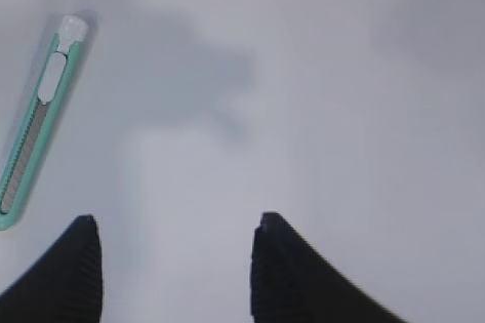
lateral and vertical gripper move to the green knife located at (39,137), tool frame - left 74 mm / down 53 mm
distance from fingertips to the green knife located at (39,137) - 183 mm
